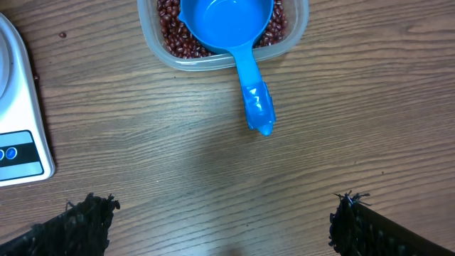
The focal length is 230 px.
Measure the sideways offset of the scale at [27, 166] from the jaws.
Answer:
23.4 cm left.
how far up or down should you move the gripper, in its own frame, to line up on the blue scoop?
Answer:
7.1 cm up.
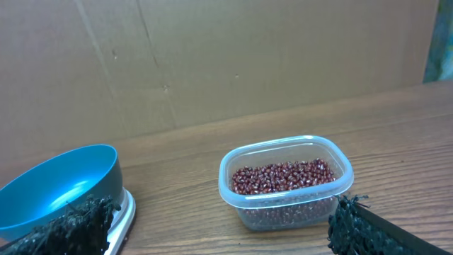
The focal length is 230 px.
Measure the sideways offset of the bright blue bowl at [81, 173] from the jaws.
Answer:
24.9 cm left.
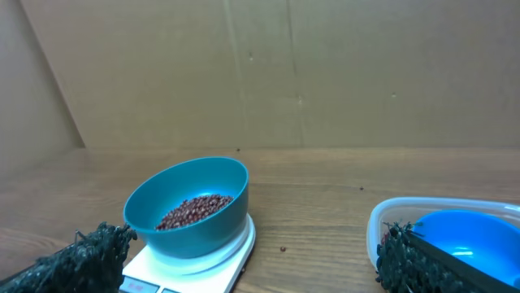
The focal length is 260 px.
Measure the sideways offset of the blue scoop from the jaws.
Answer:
21.8 cm right.
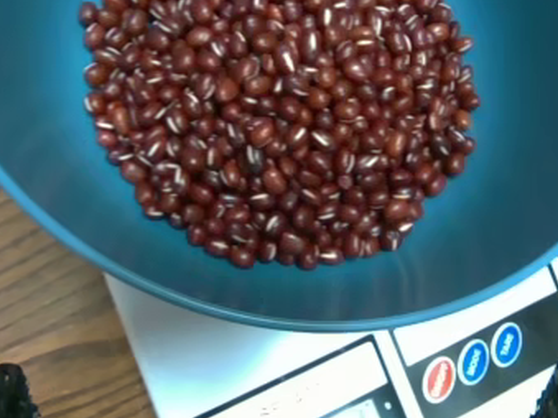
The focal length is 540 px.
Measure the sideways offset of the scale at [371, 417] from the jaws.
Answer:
2.6 cm right.
